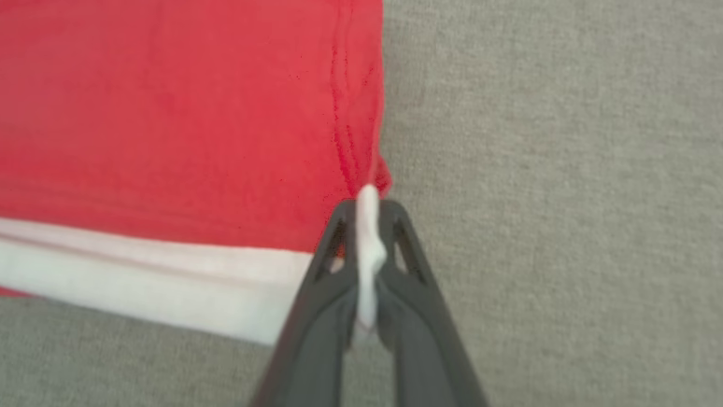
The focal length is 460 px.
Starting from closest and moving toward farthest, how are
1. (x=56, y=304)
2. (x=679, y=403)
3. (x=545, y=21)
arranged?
1. (x=679, y=403)
2. (x=56, y=304)
3. (x=545, y=21)

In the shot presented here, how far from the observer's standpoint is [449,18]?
19.7 centimetres

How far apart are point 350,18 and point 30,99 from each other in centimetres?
13.7

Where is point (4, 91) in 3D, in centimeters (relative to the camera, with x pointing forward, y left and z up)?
(18.9, 14.9, 4.7)

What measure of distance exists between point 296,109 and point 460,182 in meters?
0.070

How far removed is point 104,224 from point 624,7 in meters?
0.236

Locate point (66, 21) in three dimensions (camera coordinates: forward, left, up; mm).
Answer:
(201, 131, 81)

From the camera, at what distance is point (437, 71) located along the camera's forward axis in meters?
0.190

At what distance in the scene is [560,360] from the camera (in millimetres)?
158

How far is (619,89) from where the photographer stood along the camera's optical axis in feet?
0.606

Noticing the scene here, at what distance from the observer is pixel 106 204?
0.574 ft

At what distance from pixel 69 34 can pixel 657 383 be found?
0.271 meters

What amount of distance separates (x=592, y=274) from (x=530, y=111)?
0.068 m

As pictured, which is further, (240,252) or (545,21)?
(545,21)

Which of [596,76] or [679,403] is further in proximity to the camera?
[596,76]

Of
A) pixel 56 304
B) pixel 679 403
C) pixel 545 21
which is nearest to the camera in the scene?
pixel 679 403

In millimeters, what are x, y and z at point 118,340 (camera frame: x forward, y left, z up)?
(169, 88, -50)

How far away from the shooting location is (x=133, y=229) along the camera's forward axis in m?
0.172

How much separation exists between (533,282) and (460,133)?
0.063 metres

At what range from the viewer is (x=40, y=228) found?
174 millimetres

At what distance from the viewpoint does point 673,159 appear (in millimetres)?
176

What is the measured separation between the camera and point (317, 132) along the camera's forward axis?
17.7cm

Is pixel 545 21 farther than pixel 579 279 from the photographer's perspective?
Yes
